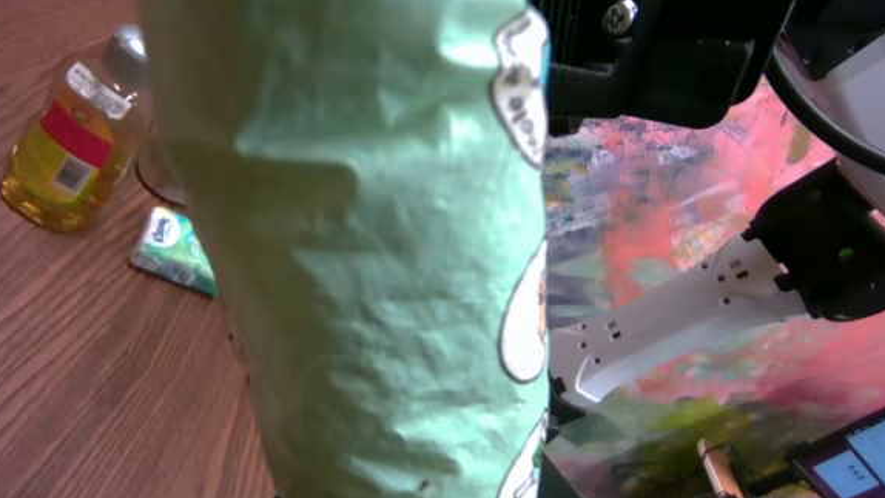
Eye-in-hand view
Measured against the claw, the barcode at (74, 170) lies left.
Centering the tool tip on the teal plastic packet at (349, 94) calls for a sideways translation of 6 millimetres to the left.
The approach-axis offset between the TCP and the barcode at (74, 170) is 250 millimetres.
